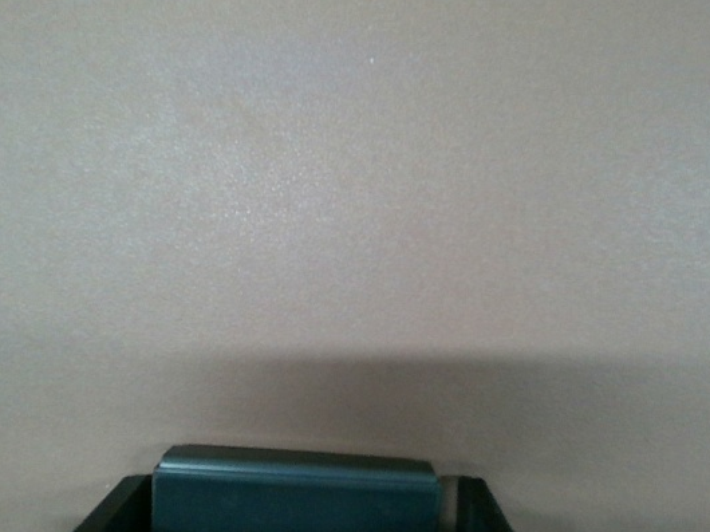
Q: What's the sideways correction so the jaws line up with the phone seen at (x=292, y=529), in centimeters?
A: It's 0.3cm left.
